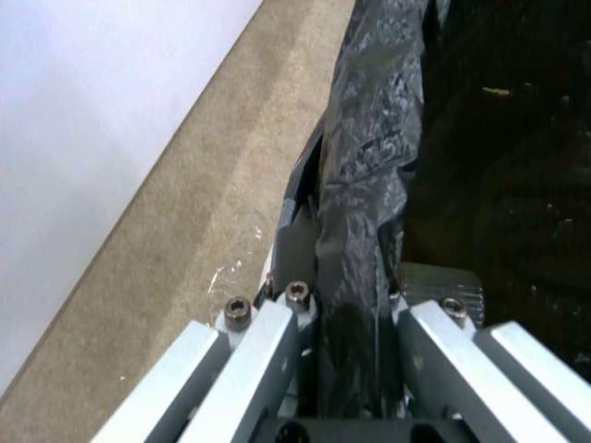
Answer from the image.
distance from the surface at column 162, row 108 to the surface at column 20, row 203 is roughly 27.5 cm
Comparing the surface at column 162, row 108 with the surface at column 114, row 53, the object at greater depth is the surface at column 162, row 108.
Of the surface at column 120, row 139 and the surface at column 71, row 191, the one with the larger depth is the surface at column 120, row 139.
